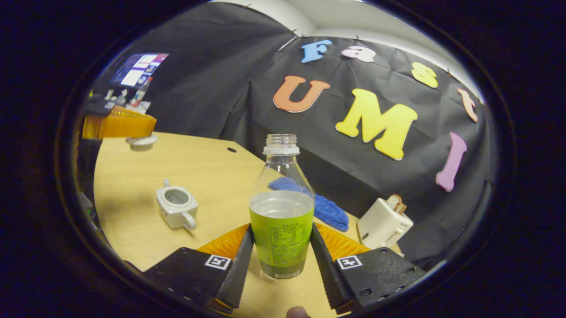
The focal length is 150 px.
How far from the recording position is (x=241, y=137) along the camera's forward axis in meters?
0.97

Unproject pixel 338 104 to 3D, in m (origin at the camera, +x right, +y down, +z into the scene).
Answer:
(0.299, -0.370, 0.680)

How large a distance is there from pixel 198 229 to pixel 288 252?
202mm

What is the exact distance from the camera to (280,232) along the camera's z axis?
0.10 meters

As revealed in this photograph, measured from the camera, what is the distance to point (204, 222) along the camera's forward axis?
236mm

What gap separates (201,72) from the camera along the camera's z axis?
0.77 m

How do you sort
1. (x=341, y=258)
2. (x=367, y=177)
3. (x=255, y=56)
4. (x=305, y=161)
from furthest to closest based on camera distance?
1. (x=255, y=56)
2. (x=305, y=161)
3. (x=367, y=177)
4. (x=341, y=258)

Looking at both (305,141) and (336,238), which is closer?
(336,238)

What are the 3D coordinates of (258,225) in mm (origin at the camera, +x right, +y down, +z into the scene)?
(-22, 62, 110)

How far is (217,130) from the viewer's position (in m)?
1.03

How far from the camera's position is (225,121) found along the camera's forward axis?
1.05m

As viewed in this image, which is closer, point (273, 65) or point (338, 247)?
point (338, 247)

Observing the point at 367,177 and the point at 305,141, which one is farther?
the point at 305,141

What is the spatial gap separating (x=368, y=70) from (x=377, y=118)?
45.1 cm

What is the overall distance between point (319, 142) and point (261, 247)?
65.1 cm

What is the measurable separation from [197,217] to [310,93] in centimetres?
88.6

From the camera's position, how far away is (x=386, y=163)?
20.61 inches

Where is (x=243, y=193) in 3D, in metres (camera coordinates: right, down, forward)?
(-0.130, 0.109, 0.424)

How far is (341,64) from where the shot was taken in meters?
0.71

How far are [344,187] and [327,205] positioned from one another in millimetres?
148

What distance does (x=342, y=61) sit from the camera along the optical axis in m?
0.71

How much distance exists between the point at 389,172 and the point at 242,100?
113.4 centimetres

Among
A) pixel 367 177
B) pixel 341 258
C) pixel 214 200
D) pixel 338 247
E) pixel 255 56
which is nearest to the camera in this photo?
pixel 341 258
